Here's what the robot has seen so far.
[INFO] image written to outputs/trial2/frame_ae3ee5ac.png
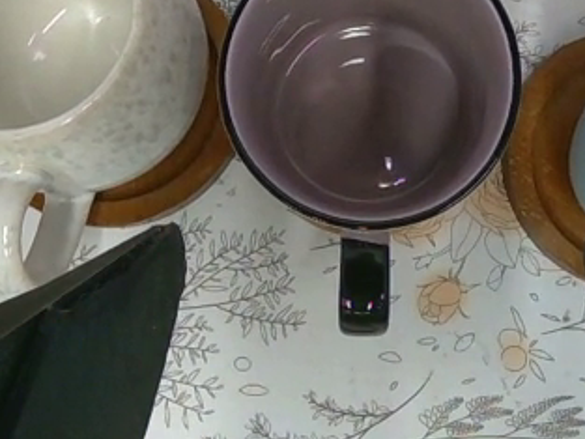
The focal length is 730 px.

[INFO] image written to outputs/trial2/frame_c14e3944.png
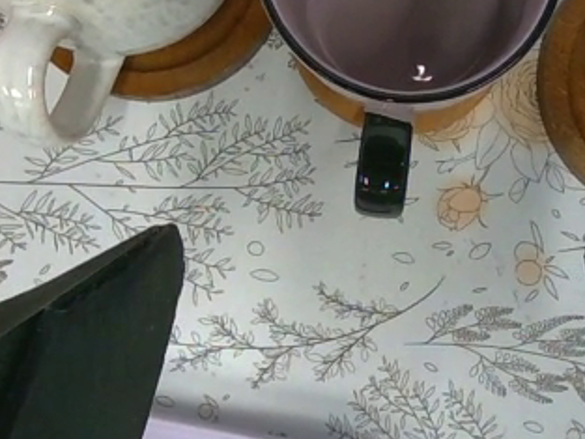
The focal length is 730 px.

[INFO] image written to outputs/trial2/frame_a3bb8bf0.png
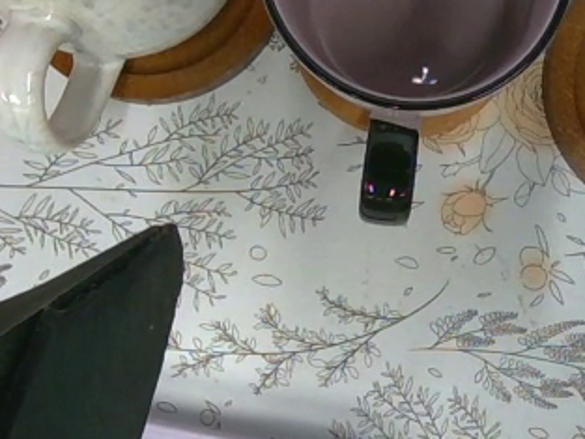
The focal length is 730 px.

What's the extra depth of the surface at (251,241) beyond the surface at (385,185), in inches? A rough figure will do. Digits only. 3
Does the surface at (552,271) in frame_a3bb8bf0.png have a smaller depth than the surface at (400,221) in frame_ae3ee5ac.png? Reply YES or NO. NO
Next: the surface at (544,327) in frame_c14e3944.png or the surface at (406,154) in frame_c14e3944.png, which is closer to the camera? surface at (406,154) in frame_c14e3944.png
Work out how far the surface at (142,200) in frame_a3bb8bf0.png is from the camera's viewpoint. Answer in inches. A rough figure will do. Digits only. 12
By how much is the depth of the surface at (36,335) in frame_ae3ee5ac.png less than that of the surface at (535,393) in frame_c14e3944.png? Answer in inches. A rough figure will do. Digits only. 8
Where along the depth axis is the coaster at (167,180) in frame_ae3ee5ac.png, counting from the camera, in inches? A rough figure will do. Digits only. 12
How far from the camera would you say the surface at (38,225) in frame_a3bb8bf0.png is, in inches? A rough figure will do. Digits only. 12
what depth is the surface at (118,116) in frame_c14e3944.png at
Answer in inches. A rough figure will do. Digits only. 12
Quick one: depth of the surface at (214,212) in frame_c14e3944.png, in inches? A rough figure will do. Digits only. 12
